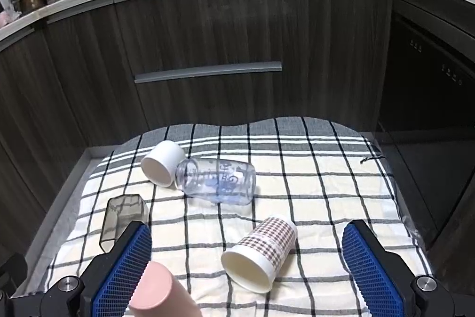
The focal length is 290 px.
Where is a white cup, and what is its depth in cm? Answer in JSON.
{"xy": [254, 262], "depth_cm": 30.9}
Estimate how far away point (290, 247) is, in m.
0.36
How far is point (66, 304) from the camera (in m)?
0.06
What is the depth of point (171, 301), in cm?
24.9
